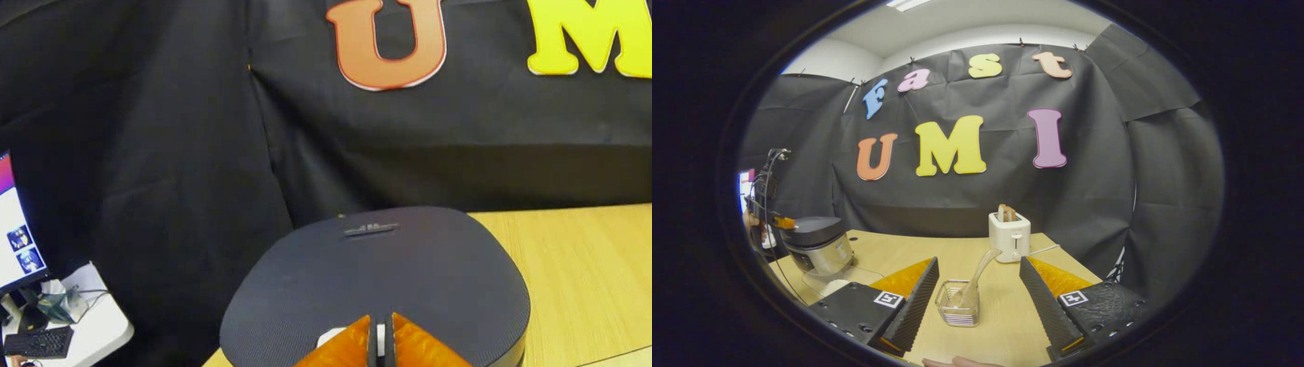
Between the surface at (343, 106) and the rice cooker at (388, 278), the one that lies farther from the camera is the surface at (343, 106).
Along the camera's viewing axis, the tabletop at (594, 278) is 27.0 centimetres out.
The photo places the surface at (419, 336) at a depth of 10.9 centimetres.
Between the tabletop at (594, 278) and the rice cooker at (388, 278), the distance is 35.4 centimetres.
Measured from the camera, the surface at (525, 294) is 12.8 centimetres away.
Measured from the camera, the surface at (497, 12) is 41.7 centimetres away.
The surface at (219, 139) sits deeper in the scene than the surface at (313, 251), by 56.5 centimetres.
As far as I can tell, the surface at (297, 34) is 68.8 centimetres from the camera.
